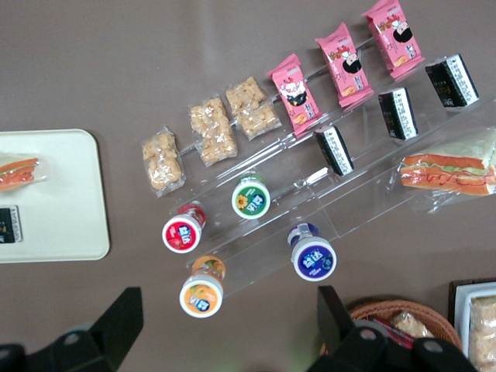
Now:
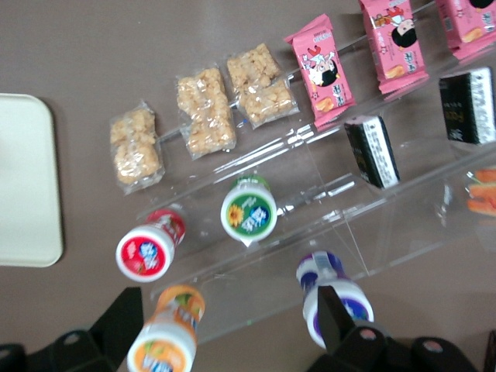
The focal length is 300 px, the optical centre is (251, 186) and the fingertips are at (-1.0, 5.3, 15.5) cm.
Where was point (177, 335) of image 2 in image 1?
[210, 281]
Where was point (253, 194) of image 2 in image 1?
[253, 186]
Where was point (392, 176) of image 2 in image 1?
[348, 166]
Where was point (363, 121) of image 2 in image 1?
[324, 130]
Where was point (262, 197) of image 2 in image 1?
[259, 188]
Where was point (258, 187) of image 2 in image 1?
[256, 182]
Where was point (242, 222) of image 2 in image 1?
[246, 206]
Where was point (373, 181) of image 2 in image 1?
[336, 171]
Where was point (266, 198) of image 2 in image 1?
[262, 188]
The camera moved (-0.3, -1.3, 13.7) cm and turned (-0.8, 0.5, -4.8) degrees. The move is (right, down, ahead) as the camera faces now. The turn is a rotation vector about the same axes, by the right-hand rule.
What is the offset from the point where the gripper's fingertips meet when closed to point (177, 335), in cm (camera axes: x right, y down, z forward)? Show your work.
Same point in image 1: (210, 281)
Lens distortion: small
Without the rotation = (210, 281) rotated by (0.8, -0.5, 4.8) degrees = (200, 273)
Parallax in y = 273 − 335 = -62 px
Pixels from centre = 273 − 186 = 87 px
Depth = (focal length × move down − pixels from centre × move ahead) ÷ parallax = (300 × (-1.3) − 87 × 13.7) ÷ (-62) = (-390 − 1191.9) ÷ (-62) = -1581.9 ÷ (-62) = 25.5 cm
Right of the camera ≈ -6.4 cm
Down from the camera ≈ 12.8 cm
From the fingertips = (right, down, depth) − fingertips = (-6.4, 12.8, 25.5) − (-1.0, 5.3, 15.5) = (-5.4, 7.5, 10.0) cm
Between the fingers? no
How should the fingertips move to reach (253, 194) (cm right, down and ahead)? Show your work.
Same point in image 1: (253, 186)
Lens distortion: small
Without the rotation = (253, 186) rotated by (0.8, -0.5, 4.8) degrees = (251, 182)
Parallax in y = 182 − 194 = -12 px
Pixels from centre = 182 − 186 = -4 px
Depth = (focal length × move down − pixels from centre × move ahead) ÷ parallax = (300 × (-1.3) − (-4) × 13.7) ÷ (-12) = (-390 − (-54.8)) ÷ (-12) = -335.2 ÷ (-12) = 27.9 cm
Right of the camera = (x − centre x) × depth ÷ focal length = (253 − 251) × 27.9 ÷ 300 = 0.2 cm
Down from the camera = (y − centre y) × depth ÷ focal length = (194 − 186) × 27.9 ÷ 300 = 0.7 cm
From the fingertips = (right, down, depth) − fingertips = (0.2, 0.7, 27.9) − (-1.0, 5.3, 15.5) = (1.2, -4.6, 12.4) cm
Between the fingers? no
